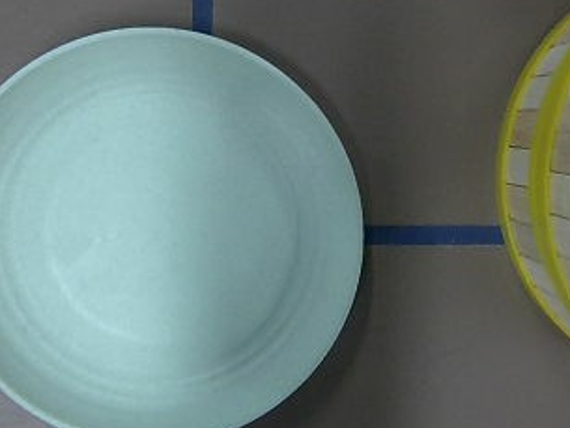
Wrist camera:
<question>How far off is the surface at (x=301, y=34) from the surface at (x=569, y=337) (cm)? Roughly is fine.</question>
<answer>21</answer>
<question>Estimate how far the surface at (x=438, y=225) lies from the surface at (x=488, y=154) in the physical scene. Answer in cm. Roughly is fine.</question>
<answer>5</answer>
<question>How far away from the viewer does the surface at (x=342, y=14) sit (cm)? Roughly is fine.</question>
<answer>43</answer>
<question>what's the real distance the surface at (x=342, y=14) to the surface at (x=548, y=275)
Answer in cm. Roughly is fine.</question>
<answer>16</answer>
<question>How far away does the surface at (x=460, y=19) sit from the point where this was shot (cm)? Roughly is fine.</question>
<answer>43</answer>
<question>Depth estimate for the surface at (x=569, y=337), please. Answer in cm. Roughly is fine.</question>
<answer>46</answer>
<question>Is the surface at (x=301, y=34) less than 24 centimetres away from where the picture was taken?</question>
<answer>No.</answer>
